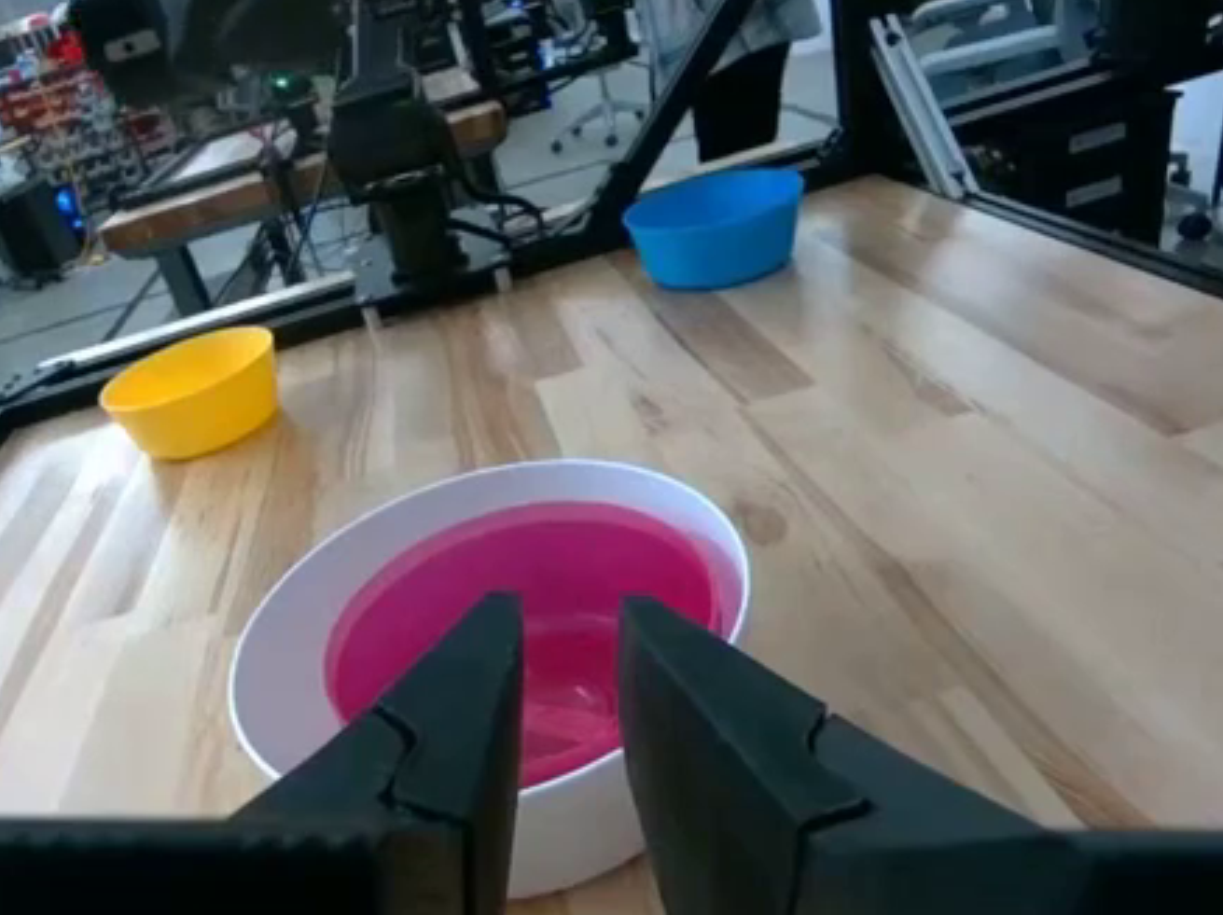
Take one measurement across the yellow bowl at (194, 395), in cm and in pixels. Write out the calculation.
Physical size ≈ 10.1 cm
Edge pixels: (119, 422), (275, 370)
Size in pixels = √((275 - 119)² + (422 - 370)²) = 164 px
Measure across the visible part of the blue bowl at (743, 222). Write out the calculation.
Physical size ≈ 10.1 cm
Edge pixels: (637, 244), (797, 217)
Size in pixels = √((797 - 637)² + (244 - 217)²) = 162 px
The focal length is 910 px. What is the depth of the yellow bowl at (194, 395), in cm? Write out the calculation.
Depth = focal length × physical size / size in pixels = 910 × 10.1 / 164 = 56.0 cm
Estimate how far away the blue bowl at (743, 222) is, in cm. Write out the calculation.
Depth = focal length × physical size / size in pixels = 910 × 10.1 / 162 = 56.7 cm
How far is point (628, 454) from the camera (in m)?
0.44
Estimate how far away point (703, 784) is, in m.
0.07
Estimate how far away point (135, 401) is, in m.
0.62
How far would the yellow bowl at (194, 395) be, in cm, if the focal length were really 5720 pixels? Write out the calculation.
Depth = focal length × physical size / size in pixels = 5720 × 10.1 / 164 = 352.3 cm
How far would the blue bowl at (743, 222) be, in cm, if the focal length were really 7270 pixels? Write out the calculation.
Depth = focal length × physical size / size in pixels = 7270 × 10.1 / 162 = 453.3 cm
